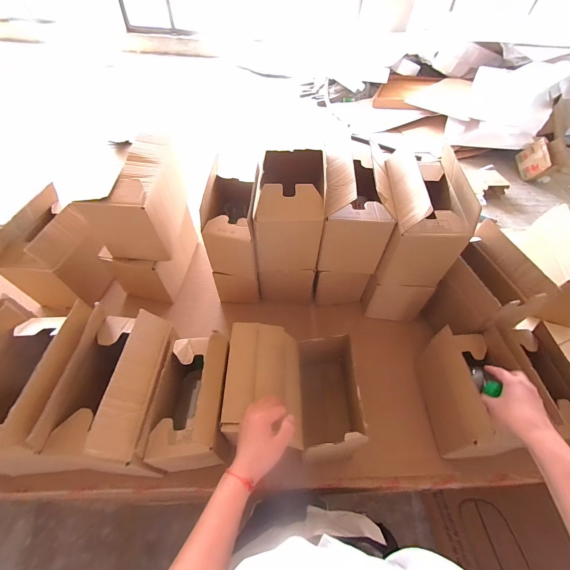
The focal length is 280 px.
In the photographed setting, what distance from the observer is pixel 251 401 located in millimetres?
500

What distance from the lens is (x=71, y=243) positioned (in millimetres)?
650

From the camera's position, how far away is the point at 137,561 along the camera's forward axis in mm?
1053

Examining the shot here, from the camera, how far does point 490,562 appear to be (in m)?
0.861

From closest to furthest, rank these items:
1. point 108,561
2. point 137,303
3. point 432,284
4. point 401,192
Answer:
point 401,192 < point 432,284 < point 137,303 < point 108,561

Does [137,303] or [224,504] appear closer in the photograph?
[224,504]

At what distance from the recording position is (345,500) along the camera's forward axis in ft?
3.933

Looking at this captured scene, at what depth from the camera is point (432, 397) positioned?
0.578 m

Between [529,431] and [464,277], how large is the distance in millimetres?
301

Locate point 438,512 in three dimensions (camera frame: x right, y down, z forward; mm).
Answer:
(577, 847, 1065)

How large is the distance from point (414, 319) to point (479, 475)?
0.341 m

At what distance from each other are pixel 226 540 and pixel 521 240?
1.074 m

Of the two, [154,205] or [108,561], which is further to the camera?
[108,561]

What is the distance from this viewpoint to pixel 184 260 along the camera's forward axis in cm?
79.2

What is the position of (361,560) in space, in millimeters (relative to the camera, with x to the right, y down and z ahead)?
(87, 314, 330)

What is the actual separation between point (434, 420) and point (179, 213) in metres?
0.741

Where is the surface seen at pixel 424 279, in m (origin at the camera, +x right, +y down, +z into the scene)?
(0.295, -0.013, 0.589)

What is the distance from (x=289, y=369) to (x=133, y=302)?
21.40 inches

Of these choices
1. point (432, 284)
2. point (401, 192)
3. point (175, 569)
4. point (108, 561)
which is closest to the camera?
point (175, 569)

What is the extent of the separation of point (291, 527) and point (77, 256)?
68.7 centimetres

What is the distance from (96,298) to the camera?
726mm

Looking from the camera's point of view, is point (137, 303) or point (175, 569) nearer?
point (175, 569)

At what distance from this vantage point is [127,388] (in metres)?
0.452
